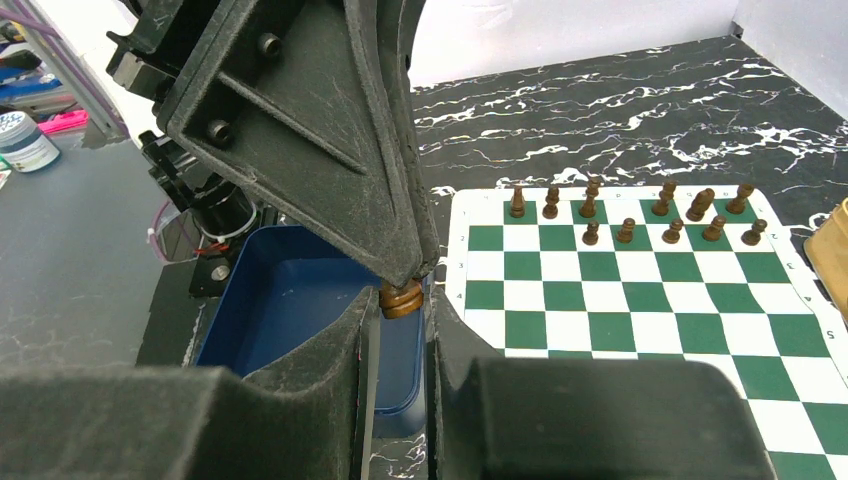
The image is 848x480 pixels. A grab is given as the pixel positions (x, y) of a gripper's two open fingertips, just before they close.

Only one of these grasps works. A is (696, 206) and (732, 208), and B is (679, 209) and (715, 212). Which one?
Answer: B

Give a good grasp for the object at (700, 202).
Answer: [[680, 210], [714, 213]]

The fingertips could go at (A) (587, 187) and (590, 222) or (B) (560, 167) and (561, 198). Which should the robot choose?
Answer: A

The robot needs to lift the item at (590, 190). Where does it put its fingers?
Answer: [[575, 194], [604, 214]]

